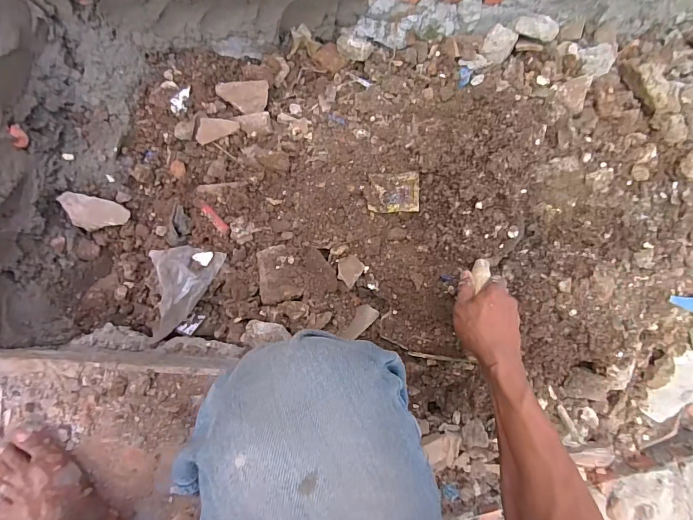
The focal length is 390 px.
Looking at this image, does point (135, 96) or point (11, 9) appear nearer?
point (11, 9)

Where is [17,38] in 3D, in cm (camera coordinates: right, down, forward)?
(-43.4, -29.2, 52.6)

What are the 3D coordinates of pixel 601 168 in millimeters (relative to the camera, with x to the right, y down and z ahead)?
(407, -145, 605)

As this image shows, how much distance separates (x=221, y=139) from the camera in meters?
0.64

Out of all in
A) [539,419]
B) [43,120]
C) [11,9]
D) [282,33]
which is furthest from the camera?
[282,33]

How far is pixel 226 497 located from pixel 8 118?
0.60 meters

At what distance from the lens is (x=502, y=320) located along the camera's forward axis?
1.557 ft

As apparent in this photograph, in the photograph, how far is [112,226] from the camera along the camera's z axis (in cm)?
63.3

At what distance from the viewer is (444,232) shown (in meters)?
0.57

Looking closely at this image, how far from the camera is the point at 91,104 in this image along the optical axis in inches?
23.85

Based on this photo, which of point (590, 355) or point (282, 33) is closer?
point (590, 355)

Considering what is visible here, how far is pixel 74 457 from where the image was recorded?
53.3cm

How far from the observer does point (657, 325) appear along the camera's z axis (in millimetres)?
583

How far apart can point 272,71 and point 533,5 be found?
46.9 centimetres

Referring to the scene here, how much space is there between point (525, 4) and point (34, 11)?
75.2 centimetres

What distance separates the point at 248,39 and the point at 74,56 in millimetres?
257

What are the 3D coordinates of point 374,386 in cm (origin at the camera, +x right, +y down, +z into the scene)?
(1.6, 6.8, 20.9)

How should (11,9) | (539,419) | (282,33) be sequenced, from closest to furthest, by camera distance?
(539,419) → (11,9) → (282,33)

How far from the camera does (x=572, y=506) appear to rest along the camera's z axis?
340 mm

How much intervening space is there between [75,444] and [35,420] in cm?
6.1

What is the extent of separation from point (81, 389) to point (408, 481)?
0.51 metres

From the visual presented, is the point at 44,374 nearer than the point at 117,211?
Yes

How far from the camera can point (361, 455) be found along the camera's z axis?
185 millimetres
